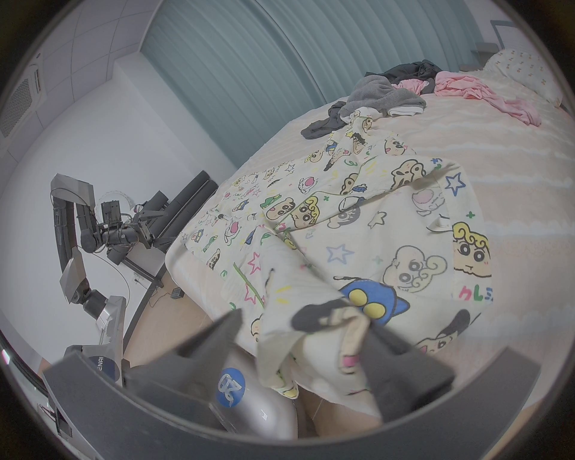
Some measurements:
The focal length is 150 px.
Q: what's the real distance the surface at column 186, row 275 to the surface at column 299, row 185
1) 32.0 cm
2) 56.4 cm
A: 1
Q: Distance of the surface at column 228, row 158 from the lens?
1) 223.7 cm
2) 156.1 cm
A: 1
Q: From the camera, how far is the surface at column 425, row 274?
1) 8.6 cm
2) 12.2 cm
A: 1
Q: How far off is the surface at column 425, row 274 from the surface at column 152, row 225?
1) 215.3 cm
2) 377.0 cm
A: 1
